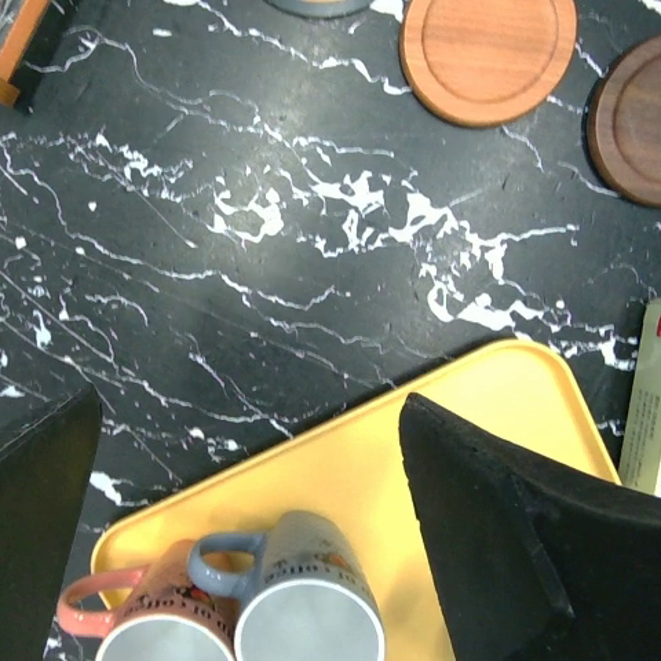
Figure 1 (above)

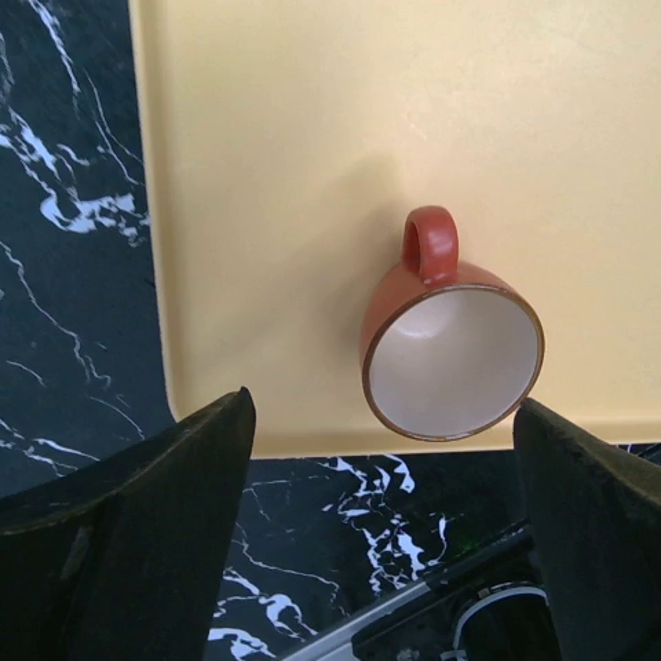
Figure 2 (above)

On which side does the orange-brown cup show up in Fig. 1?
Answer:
left
